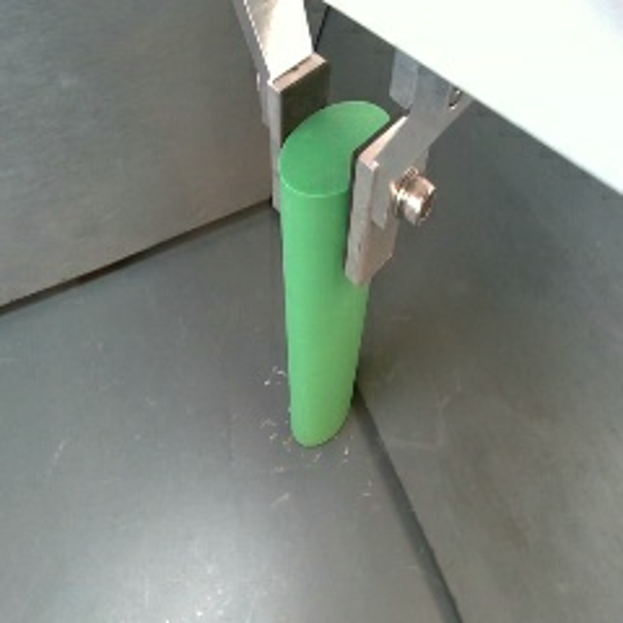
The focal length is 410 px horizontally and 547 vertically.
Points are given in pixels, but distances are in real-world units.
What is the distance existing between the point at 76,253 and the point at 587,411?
30.9 cm

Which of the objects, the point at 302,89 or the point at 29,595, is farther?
the point at 29,595

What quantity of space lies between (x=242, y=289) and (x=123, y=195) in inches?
3.83

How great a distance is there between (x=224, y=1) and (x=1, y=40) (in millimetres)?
142

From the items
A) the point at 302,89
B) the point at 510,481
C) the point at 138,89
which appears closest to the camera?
the point at 302,89

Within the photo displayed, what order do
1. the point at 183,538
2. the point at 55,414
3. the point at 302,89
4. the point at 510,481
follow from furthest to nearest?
the point at 55,414 > the point at 183,538 > the point at 510,481 > the point at 302,89

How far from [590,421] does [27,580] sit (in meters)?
0.280

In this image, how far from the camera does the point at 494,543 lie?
0.638 ft

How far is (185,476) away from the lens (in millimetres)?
234

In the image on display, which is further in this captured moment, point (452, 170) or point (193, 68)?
point (193, 68)

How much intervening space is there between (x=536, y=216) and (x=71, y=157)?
0.932ft

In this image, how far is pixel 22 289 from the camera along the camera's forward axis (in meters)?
0.271

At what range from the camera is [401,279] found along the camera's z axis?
9.50 inches

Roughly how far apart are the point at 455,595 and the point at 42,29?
0.345 m

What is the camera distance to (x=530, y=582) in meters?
0.184

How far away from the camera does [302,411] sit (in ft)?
0.730

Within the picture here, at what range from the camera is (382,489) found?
235 millimetres

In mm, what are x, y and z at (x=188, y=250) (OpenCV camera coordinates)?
(-93, -35, 305)

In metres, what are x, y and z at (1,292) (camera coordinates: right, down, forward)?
(-0.209, -0.010, 0.267)

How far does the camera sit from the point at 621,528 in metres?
0.168

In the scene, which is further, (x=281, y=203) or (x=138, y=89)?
(x=138, y=89)

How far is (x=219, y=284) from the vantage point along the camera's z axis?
29.3cm

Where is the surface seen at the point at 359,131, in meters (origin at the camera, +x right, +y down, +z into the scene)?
(0.016, -0.046, 0.139)
